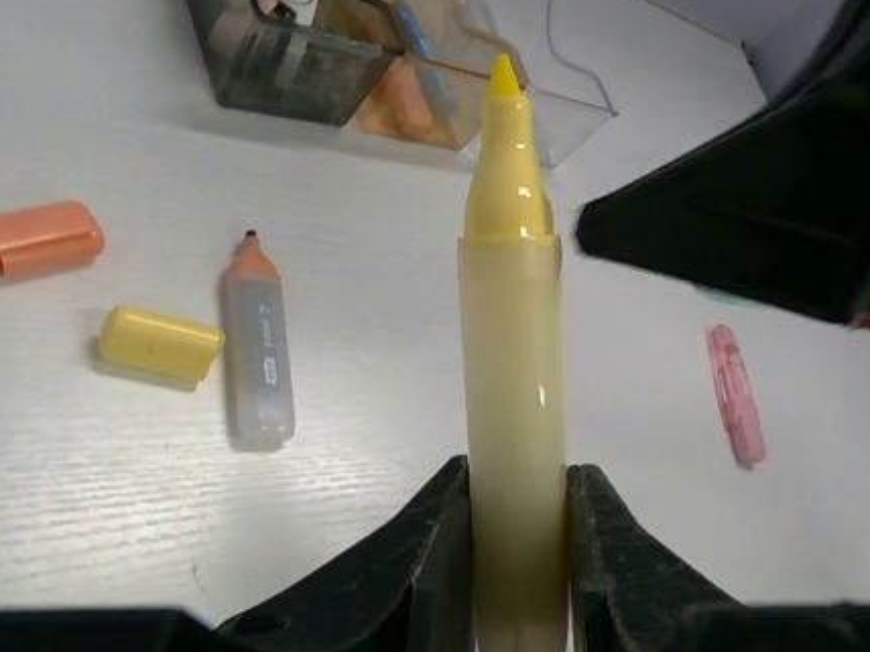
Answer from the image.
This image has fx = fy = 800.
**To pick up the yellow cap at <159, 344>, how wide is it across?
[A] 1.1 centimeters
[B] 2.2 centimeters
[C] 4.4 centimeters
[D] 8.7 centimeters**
[B]

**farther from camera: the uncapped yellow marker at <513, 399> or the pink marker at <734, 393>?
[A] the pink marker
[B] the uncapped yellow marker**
[A]

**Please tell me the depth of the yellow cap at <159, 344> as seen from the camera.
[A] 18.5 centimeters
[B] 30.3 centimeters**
[B]

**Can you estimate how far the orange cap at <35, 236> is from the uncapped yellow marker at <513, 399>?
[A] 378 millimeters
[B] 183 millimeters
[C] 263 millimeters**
[C]

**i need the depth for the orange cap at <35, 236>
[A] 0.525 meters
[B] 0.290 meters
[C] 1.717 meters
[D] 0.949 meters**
[B]

